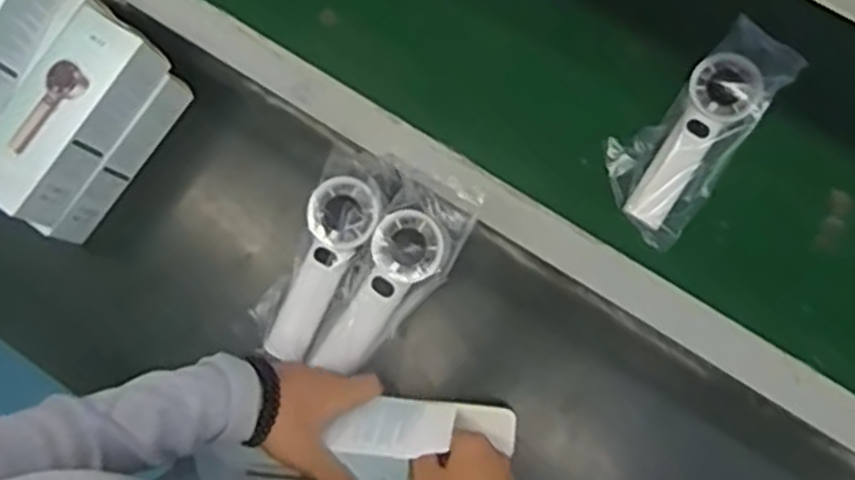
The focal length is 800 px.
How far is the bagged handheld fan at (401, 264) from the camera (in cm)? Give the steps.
Opposite edges: (444, 190), (345, 374)
True size ≈ 17.1 cm
Size in pixels = √((444 - 345)² + (374 - 190)²) = 209 px
Depth = focal length × true size / size in pixels = 800 × 17.1 / 209 = 65.5 cm
